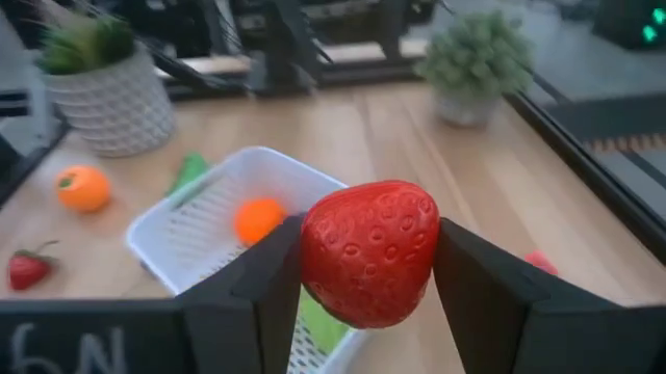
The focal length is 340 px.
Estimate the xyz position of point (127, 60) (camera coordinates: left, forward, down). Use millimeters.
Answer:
(264, 430, -160)

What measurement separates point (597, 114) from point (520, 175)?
2.141 m

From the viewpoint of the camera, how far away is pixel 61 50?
41.1 centimetres

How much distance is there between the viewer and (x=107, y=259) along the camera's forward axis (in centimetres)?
35.3

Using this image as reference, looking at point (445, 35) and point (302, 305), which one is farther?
point (445, 35)

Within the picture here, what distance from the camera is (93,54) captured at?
1.362 ft

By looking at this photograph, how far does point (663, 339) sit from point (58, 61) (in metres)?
0.558

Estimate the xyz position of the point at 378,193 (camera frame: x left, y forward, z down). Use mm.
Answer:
(-14, 100, 3)

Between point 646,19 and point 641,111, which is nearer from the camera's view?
point 641,111

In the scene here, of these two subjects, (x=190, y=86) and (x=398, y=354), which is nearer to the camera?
(x=398, y=354)

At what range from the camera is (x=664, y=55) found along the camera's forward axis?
101.51 inches

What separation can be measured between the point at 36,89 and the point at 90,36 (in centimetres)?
19.6

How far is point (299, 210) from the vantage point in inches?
13.60

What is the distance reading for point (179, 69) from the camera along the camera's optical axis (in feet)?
1.848

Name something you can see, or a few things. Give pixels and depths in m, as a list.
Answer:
- red strawberry (370, 252): 0.093 m

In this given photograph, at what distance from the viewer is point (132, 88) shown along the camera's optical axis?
0.443 metres

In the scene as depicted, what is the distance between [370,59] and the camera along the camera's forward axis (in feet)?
2.132

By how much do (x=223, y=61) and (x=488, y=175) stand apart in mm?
567
